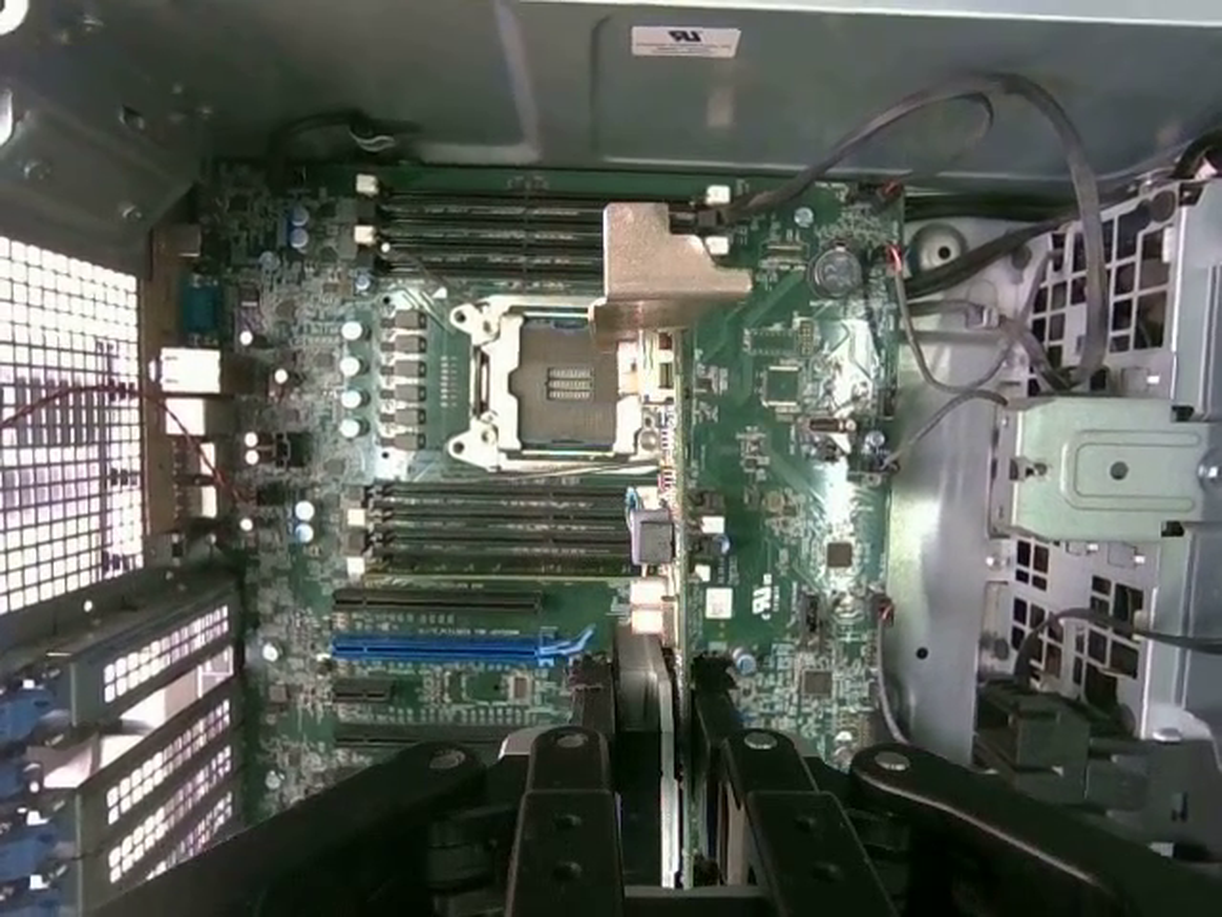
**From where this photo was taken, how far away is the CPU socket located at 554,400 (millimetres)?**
322 millimetres or so.

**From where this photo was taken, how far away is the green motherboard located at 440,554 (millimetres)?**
326 millimetres or so.

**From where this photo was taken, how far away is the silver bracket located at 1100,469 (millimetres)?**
251 millimetres or so.

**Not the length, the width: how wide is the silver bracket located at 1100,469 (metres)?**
I'd estimate 0.048 metres.

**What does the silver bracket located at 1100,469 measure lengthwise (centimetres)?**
I'd guess 7.2 centimetres.

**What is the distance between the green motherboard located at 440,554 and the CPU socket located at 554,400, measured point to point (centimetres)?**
Estimated: 8.3 centimetres.

